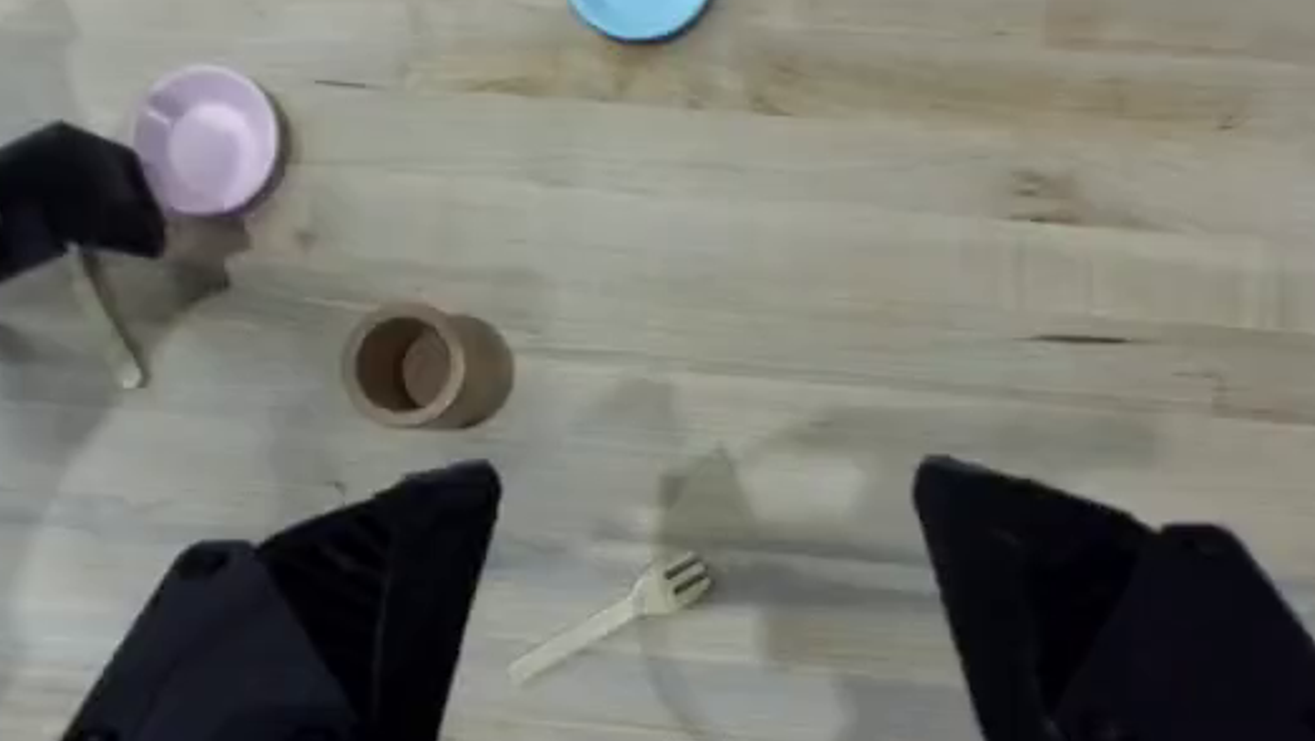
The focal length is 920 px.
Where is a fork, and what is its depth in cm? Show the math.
Position in the image: (610, 616)
Endpoints: (525, 653), (707, 562)
Span in the image = √((707 - 525)² + (653 - 562)²) = 203 px
Physical span ≈ 10.5 cm
Depth = focal length × physical span / span in the image = 920 × 10.5 / 203 = 47.6 cm
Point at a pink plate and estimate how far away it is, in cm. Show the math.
Position in the image: (212, 142)
Endpoints: (132, 141), (283, 141)
Span in the image = 283 - 132 = 151 px
Physical span ≈ 8.1 cm
Depth = focal length × physical span / span in the image = 920 × 8.1 / 151 = 49.4 cm
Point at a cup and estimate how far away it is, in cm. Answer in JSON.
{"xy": [421, 366], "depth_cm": 45.9}
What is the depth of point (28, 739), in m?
0.48
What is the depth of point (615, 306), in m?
0.48
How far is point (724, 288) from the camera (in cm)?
47.5
